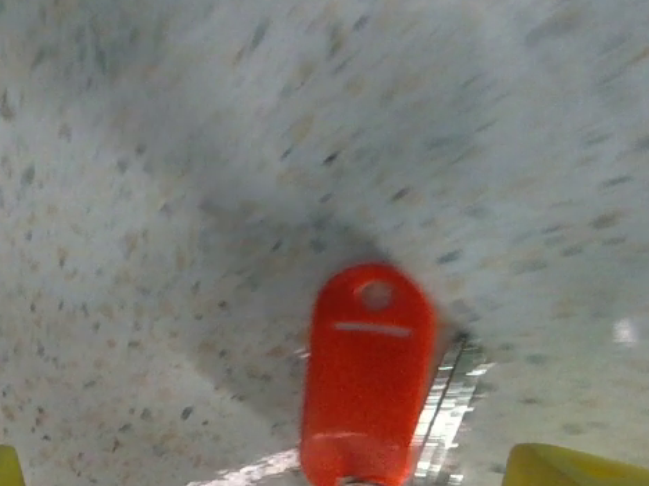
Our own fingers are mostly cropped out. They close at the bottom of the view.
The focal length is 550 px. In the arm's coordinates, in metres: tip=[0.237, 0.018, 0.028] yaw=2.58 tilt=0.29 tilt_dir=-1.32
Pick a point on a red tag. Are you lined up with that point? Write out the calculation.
Red tag: at (372, 341)
Spot straight below the gripper: (280, 414)
Offset right in the image ≈ 0.017 m
Offset up in the image ≈ 0.019 m
Image right, in the arm's axes = (cos(yaw), sin(yaw)) = (cos(2.58), sin(2.58)) = (-0.846, 0.533)
Image up, in the arm's axes = (-sin(yaw), cos(yaw)) = (-0.533, -0.846)
Move = offset right · image right + offset up · image up = 0.017 · (-0.846, 0.533) + 0.019 · (-0.533, -0.846) = (-0.025, -0.007) m
Target = tip + move = (0.237, 0.018) + (-0.025, -0.007) = (0.212, 0.011) m
Length of the move = √((-0.025)² + (-0.007)²) = 0.026 m
Lined up (within 0.02 m)? 0.026 ≥ 0.02, so no
